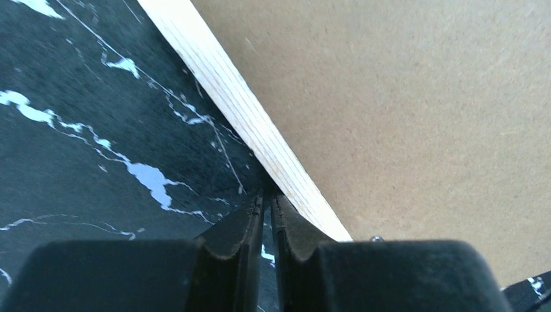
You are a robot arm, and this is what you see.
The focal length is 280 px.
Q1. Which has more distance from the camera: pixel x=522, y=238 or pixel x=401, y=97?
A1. pixel x=522, y=238

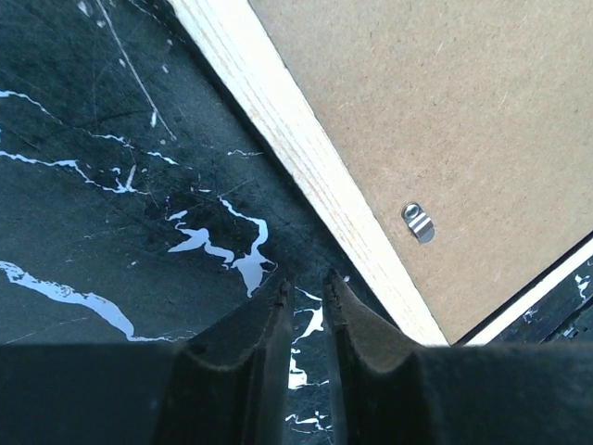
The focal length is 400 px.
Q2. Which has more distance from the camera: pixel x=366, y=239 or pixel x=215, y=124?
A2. pixel x=366, y=239

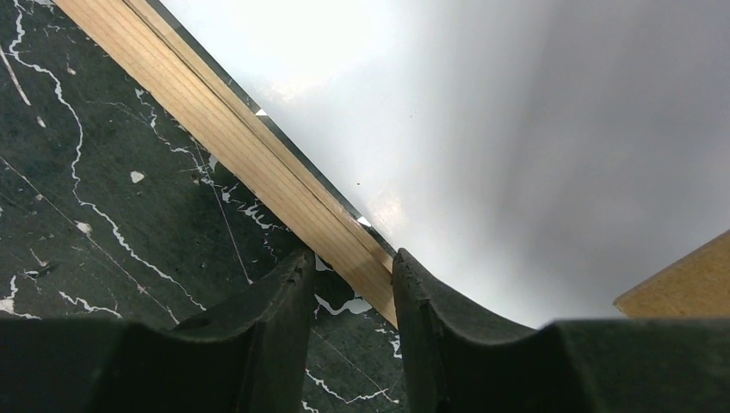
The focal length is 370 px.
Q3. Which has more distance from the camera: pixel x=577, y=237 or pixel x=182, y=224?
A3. pixel x=577, y=237

